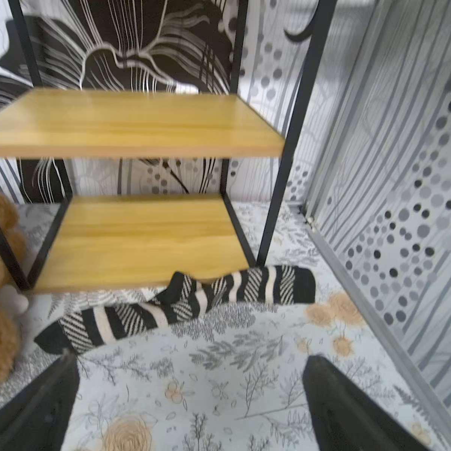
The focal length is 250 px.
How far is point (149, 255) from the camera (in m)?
0.35
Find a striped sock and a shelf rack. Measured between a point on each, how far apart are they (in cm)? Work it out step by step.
Striped sock: pixel (185, 304), depth ≈ 28.0 cm
Shelf rack: pixel (122, 125), depth ≈ 26.3 cm
Gap across the image ≈ 19.1 cm
Depth gap = 28.0 - 26.3 = 1.7 cm
Distance = sqrt(gap across the image^2 + depth gap^2) = sqrt(19.1^2 + 1.7^2) = 19.2 cm
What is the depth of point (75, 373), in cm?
9.5
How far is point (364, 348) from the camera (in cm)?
28.1
